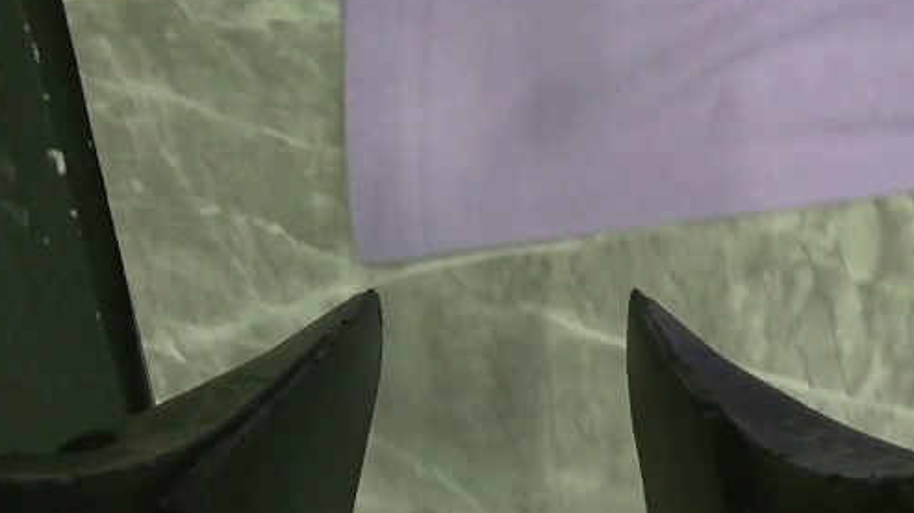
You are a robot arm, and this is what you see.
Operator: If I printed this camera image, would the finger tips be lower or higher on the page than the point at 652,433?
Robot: The finger tips are higher in the camera image.
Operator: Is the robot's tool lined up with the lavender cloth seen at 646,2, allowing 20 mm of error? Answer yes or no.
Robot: no
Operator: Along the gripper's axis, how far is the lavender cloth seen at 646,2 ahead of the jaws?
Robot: Counting only the direction the gripper points, the lavender cloth seen at 646,2 is ahead of the jaw tips by 7.8 cm.
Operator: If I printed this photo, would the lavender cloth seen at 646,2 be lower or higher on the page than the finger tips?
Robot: The lavender cloth seen at 646,2 is higher in the photo.
